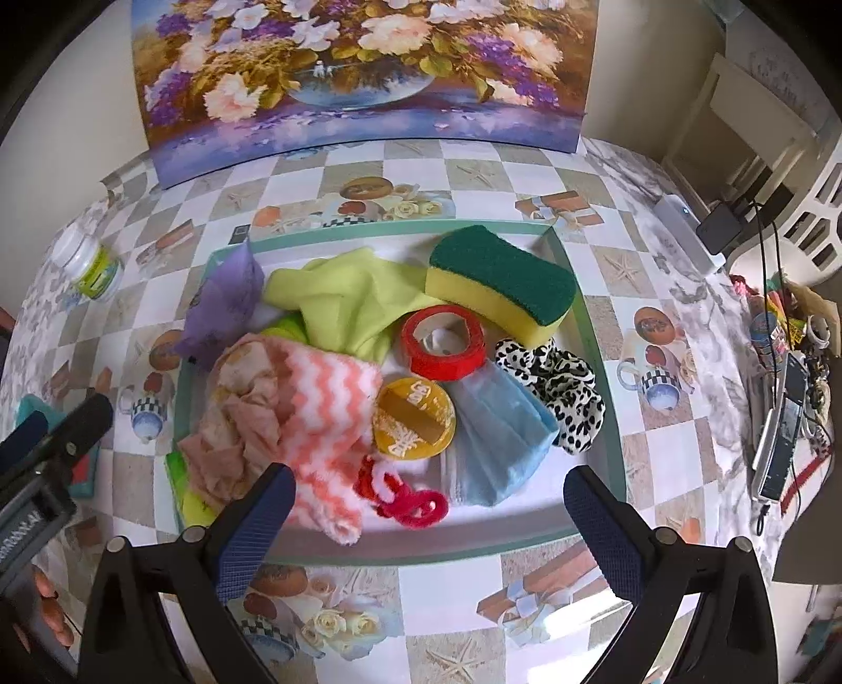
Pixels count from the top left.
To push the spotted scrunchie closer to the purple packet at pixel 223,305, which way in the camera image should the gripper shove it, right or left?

left

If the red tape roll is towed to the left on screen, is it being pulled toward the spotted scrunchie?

no

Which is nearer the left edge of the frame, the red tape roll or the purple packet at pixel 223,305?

the purple packet

